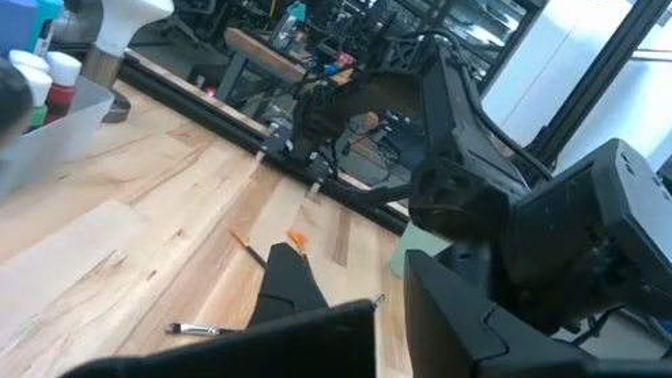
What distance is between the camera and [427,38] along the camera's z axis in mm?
402

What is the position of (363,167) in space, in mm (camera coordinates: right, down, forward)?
(222, -161, 3375)

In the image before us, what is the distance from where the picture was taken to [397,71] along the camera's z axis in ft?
1.385

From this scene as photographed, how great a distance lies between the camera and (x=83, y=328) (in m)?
0.310

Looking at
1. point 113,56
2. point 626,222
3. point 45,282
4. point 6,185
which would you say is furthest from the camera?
point 113,56

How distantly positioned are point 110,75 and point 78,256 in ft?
0.985

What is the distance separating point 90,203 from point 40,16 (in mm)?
170

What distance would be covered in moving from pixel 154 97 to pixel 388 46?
0.460 meters

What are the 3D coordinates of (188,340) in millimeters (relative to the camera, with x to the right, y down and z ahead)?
(-112, 116, 346)

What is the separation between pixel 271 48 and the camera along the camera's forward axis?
6.665 ft

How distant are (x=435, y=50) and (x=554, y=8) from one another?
3999 millimetres

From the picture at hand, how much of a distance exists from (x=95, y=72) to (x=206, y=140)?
17.8cm

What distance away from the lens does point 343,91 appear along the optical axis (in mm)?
561

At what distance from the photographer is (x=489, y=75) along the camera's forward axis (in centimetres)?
385.8

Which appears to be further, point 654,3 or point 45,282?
point 654,3

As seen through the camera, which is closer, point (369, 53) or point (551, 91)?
point (369, 53)

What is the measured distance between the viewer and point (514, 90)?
380.8 cm

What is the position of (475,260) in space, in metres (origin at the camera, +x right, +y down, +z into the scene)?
(0.078, 0.040, 0.239)

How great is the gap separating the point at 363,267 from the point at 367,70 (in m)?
0.273

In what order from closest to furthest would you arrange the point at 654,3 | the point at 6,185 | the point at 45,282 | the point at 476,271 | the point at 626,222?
the point at 626,222
the point at 476,271
the point at 45,282
the point at 6,185
the point at 654,3

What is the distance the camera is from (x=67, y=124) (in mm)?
411

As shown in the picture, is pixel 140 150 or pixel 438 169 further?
pixel 140 150

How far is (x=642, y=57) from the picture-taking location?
3.315m
